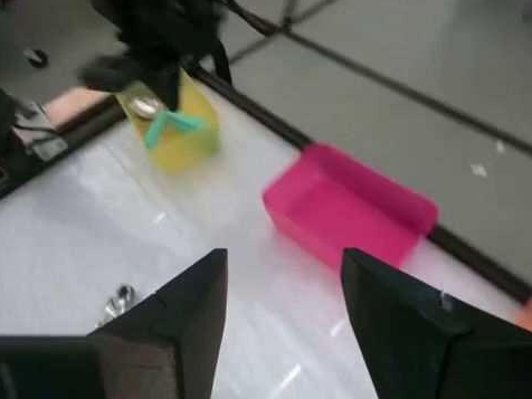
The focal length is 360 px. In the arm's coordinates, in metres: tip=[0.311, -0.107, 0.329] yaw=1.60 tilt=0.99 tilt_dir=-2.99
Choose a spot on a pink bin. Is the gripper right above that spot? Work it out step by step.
Pink bin: pixel (340, 208)
Spot straight below the gripper: below the image
Gap right in the image ≈ 0.059 m
Gap up in the image ≈ 0.238 m
Image right, in the arm's axes = (cos(yaw), sin(yaw)) = (cos(1.60), sin(1.60)) = (-0.029, 1.000)
Image up, in the arm's axes = (-sin(yaw), cos(yaw)) = (-1.000, -0.029)
Move = gap right * image right + gap up * image up = 0.059 * (-0.029, 1.000) + 0.238 * (-1.000, -0.029) = (-0.240, 0.052) m
Target = tip + move = (0.311, -0.107) + (-0.240, 0.052) = (0.071, -0.055) m
Distance to move = sqrt((-0.240)^2 + 0.052^2) = 0.246 m
Lined up (within 0.02 m)? 0.246 >= 0.02, so no
